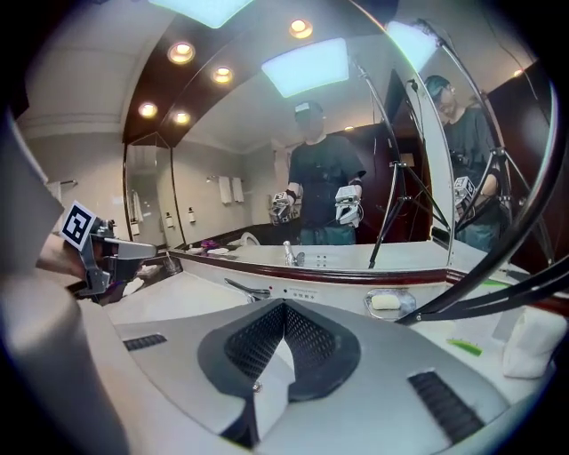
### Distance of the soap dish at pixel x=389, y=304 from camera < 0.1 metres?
No

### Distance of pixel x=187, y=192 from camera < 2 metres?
Yes

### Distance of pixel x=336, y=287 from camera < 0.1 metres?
No

